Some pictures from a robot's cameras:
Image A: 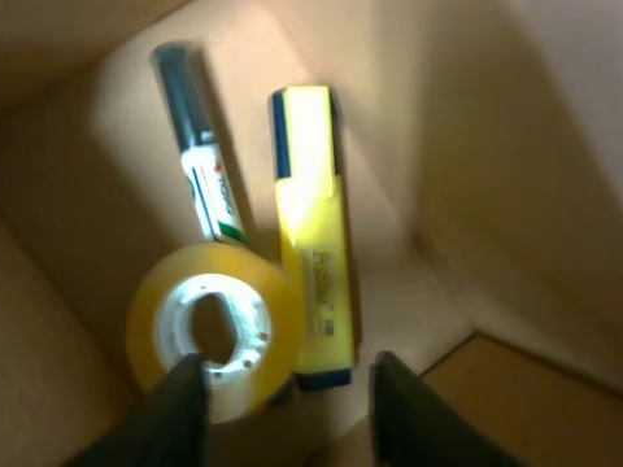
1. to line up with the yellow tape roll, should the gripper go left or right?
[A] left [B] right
[A]
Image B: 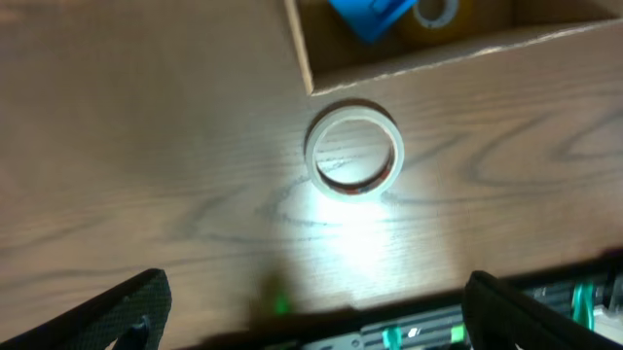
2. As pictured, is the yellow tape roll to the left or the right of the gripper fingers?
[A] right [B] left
[A]
